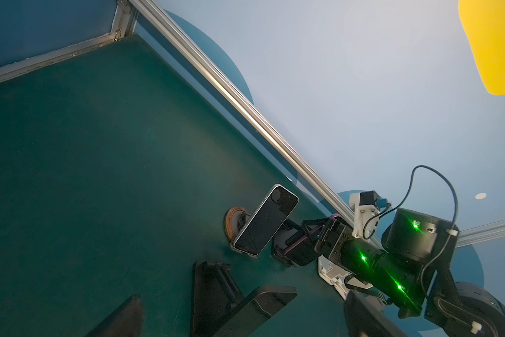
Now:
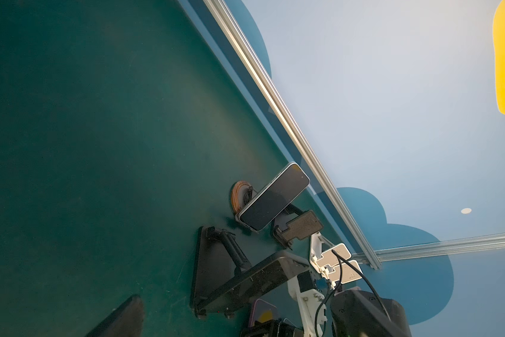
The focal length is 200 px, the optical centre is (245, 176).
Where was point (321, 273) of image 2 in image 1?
[333, 284]
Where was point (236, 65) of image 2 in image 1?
[217, 96]
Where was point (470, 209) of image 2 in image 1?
[483, 194]
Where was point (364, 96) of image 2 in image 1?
[345, 102]
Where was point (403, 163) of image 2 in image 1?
[401, 159]
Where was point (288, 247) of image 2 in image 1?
[292, 265]
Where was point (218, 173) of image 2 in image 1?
[209, 205]
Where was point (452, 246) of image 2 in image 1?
[474, 235]
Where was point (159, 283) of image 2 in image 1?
[156, 328]
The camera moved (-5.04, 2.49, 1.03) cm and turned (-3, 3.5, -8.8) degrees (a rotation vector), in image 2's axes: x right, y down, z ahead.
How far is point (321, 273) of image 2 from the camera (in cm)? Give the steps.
Match in image 1: (333, 284)
Lens distortion: small, but non-square pixels can throw off triangulation
Depth by eye ≈ 58.5 cm
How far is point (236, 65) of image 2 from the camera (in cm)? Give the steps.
Match in image 1: (217, 96)
Lens distortion: small, but non-square pixels can throw off triangulation
Depth by eye ≈ 51.1 cm
